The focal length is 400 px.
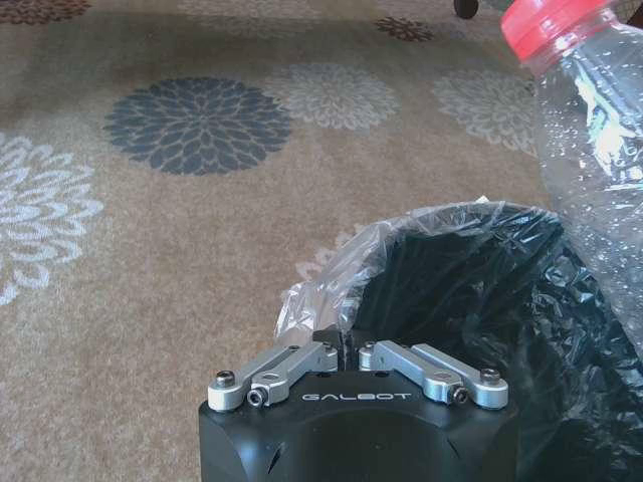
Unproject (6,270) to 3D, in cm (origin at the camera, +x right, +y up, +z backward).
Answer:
(-43.8, -3.3, -54.3)

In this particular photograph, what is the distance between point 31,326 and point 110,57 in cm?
75.0

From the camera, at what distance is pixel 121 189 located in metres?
0.68

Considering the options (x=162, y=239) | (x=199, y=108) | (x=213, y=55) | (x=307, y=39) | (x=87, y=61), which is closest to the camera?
(x=162, y=239)

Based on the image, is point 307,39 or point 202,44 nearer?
point 202,44

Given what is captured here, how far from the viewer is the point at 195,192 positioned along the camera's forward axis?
27.29 inches

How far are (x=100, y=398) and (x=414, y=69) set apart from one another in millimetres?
1109

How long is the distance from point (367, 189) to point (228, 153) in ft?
0.92

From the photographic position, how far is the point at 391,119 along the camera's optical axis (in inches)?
37.06

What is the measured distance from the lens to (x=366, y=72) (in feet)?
3.58

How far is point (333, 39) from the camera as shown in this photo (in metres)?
1.22

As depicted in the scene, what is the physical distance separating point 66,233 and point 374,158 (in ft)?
1.88

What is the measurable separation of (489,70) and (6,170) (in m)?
1.26

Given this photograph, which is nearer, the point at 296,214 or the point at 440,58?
the point at 296,214

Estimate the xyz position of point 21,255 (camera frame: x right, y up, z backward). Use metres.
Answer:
(-0.432, -0.013, -0.562)

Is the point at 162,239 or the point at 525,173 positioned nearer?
the point at 162,239

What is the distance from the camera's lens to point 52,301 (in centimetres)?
52.2

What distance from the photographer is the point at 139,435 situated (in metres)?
0.43

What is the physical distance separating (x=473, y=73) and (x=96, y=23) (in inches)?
42.62

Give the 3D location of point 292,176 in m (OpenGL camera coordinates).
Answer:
(-0.058, 0.134, -0.757)

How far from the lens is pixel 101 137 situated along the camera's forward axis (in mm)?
759

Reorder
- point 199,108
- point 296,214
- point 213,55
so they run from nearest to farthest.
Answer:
1. point 296,214
2. point 199,108
3. point 213,55

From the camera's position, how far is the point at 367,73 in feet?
3.57
